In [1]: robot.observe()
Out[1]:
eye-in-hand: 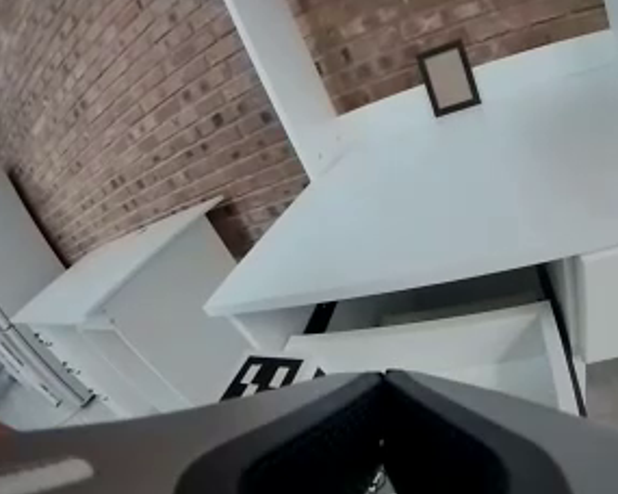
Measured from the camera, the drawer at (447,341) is 34 cm away.
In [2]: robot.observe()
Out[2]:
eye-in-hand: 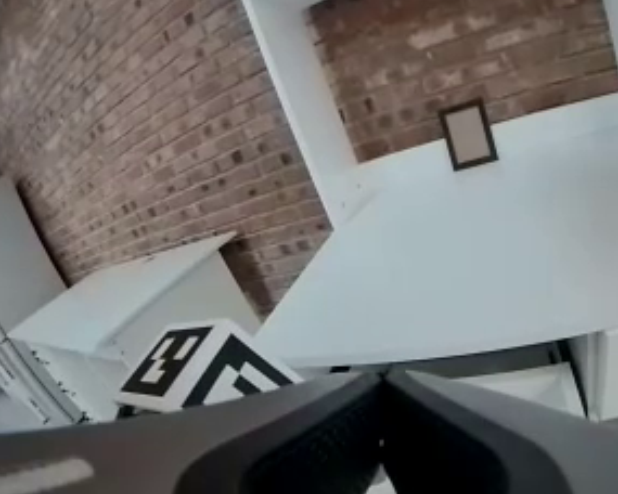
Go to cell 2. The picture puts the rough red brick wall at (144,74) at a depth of 105 cm.
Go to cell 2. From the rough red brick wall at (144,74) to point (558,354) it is 139 cm.
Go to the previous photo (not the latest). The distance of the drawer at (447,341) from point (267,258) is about 24 cm.
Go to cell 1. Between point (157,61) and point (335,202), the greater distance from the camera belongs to point (157,61).
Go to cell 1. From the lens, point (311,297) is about 32 cm away.
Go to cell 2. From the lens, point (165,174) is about 122 cm away.
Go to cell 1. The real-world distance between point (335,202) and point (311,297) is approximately 21 cm.
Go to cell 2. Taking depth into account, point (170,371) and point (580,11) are 97 cm apart.
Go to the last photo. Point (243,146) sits 103 cm from the camera.
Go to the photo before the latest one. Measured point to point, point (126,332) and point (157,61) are 83 cm apart.
